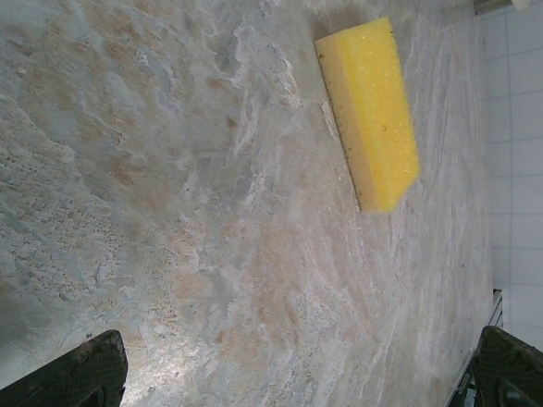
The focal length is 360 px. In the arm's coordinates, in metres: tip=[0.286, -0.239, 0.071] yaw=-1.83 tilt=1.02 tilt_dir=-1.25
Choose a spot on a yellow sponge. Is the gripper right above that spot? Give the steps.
Yellow sponge: pixel (358, 59)
Where the gripper would land: (161, 315)
Gap right in the image ≈ 0.110 m
Gap up in the image ≈ 0.127 m
Image right, in the arm's axes = (cos(yaw), sin(yaw)) = (cos(-1.83), sin(-1.83)) = (-0.256, -0.967)
Image up, in the arm's axes = (-sin(yaw), cos(yaw)) = (0.967, -0.256)
Move = gap right · image right + gap up · image up = 0.110 · (-0.256, -0.967) + 0.127 · (0.967, -0.256) = (0.095, -0.139) m
New position = tip + move = (0.286, -0.239) + (0.095, -0.139) = (0.381, -0.378) m
Distance to move = √(0.095² + (-0.139)²) = 0.168 m
Lined up (within 0.02 m)? 0.168 ≥ 0.02, so no
